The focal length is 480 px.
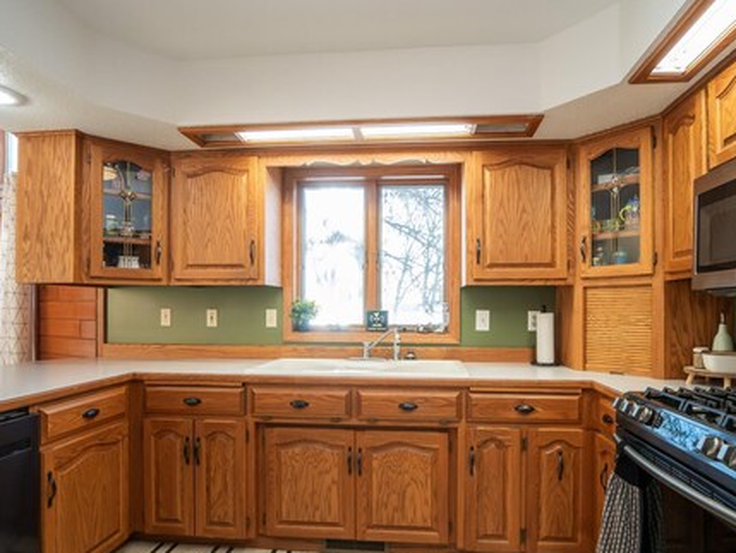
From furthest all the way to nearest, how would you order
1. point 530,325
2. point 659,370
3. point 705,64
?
point 530,325 → point 659,370 → point 705,64

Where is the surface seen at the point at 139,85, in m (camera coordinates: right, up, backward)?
(-1.12, 0.93, -2.43)

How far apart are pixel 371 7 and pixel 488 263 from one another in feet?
4.37

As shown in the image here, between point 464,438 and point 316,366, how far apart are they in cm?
90

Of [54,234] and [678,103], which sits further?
[54,234]

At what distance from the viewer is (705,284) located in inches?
66.5

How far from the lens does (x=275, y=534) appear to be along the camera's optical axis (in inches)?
90.7

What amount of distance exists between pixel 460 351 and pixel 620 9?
1809 millimetres

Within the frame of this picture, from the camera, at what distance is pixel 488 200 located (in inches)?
103

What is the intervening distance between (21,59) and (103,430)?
157 cm

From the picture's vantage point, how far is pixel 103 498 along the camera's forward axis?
2.15 m

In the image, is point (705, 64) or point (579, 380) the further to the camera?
point (579, 380)

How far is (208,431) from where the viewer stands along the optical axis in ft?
7.75

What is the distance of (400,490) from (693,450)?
1367 mm

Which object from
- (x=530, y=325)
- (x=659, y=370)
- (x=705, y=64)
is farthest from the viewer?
(x=530, y=325)

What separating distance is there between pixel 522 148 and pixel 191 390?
2.13 meters

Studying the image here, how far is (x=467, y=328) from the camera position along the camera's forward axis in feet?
9.49

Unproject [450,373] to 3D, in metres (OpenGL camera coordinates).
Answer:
(0.42, -0.50, -2.43)

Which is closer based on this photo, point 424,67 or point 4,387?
point 4,387

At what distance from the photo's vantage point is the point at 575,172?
259cm

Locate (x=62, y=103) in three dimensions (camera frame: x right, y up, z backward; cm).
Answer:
(-142, 79, -231)

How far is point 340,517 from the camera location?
2.27 meters

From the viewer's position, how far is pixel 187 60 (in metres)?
2.56
